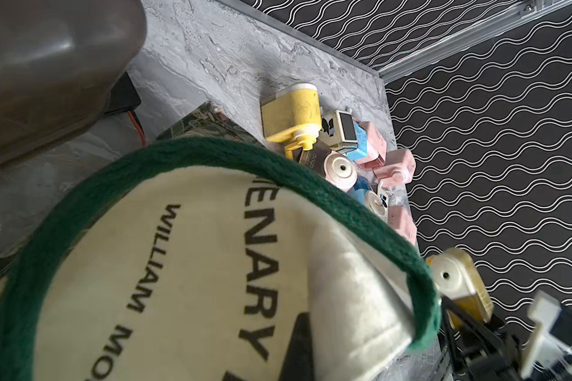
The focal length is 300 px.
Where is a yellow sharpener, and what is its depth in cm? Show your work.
Pixel: (292, 112)
Edge pixels: (263, 125), (321, 117)
Apparent span = √((321 − 263)² + (125 − 117)²) = 59 px
Physical span ≈ 8.8 cm
Depth = focal length × physical span / apparent span = 300 × 8.8 / 59 = 44.7 cm
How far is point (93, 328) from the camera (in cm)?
10.5
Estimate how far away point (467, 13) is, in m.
0.691
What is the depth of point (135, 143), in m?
0.294
